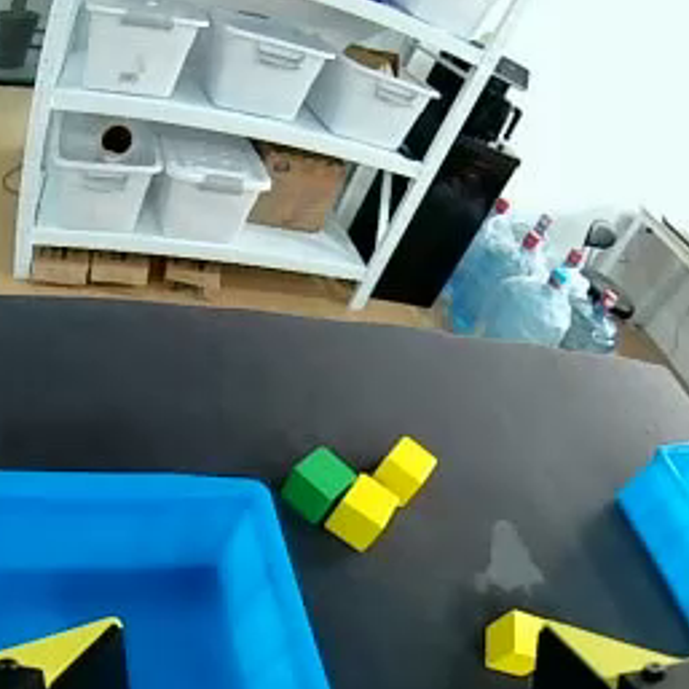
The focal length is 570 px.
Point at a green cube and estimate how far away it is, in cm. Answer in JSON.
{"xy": [317, 481], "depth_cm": 33.6}
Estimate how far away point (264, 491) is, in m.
0.260
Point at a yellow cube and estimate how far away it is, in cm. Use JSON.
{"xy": [365, 508], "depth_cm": 33.5}
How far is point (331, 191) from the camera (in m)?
1.695
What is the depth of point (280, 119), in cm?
134.7
